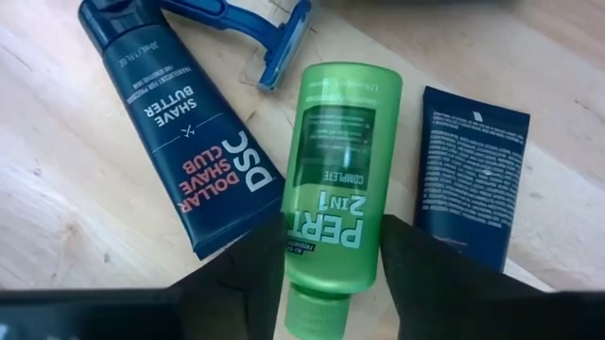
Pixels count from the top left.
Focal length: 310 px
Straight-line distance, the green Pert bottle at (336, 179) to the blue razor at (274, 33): 2.6 in.
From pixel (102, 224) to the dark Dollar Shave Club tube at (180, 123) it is 2.2 in.
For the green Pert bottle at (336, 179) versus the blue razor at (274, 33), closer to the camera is the green Pert bottle.
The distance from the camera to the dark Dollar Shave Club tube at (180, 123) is 4.2 in.
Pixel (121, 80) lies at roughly 4.1 in from the camera.
